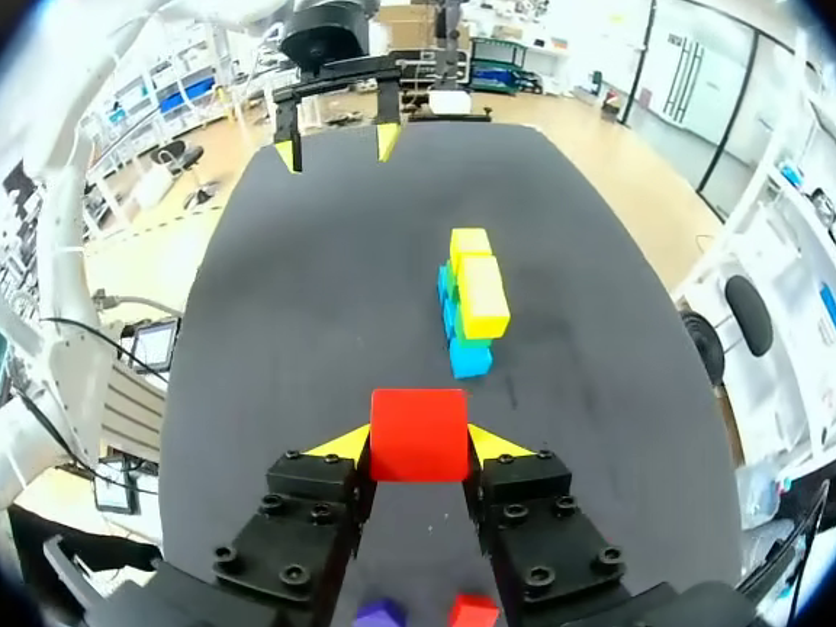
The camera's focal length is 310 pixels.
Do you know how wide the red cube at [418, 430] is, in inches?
1
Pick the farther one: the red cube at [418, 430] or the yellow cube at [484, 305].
yellow cube
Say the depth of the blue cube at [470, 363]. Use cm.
27
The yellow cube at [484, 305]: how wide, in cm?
3
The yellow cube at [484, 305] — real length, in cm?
7
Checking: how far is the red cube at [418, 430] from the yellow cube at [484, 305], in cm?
15
